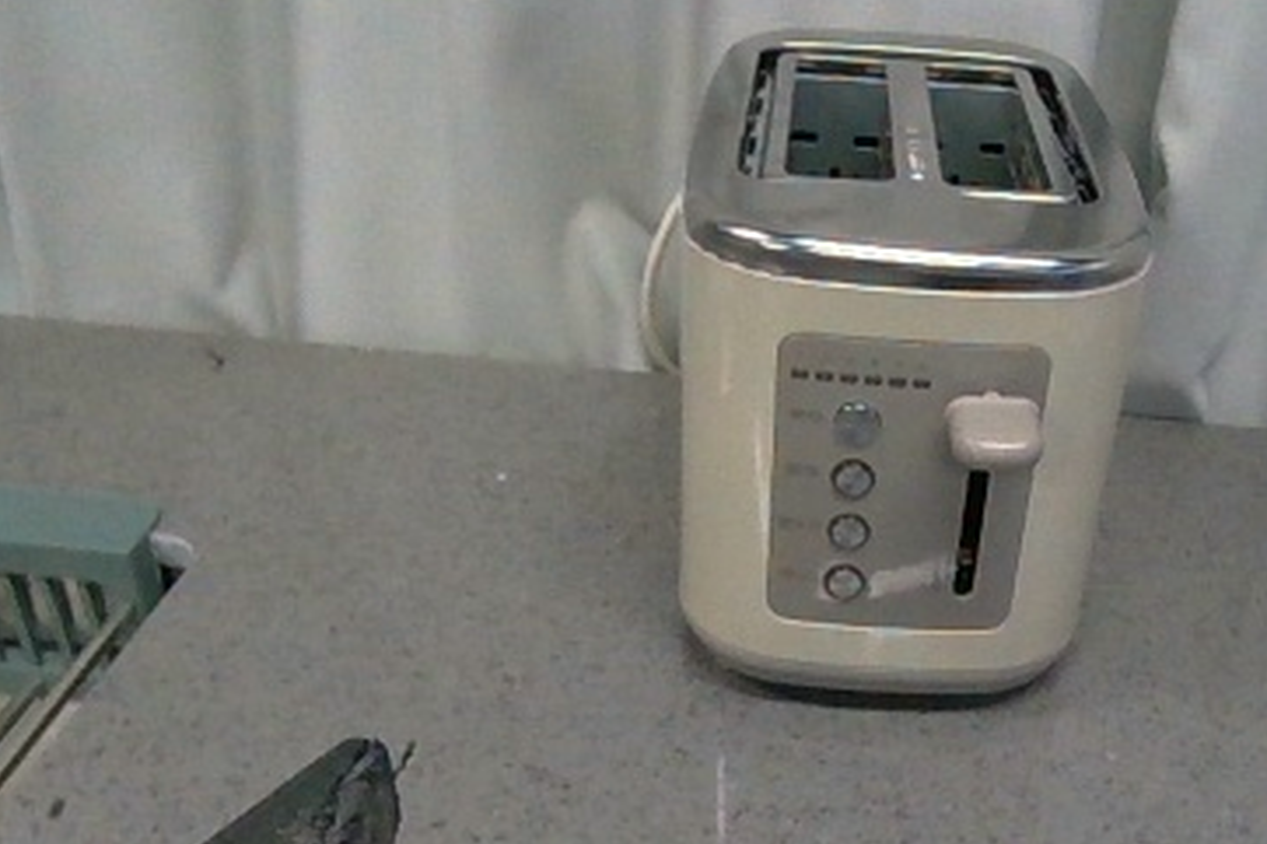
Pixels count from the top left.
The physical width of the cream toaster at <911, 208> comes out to 14.3 cm.
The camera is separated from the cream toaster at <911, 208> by 43.7 cm.
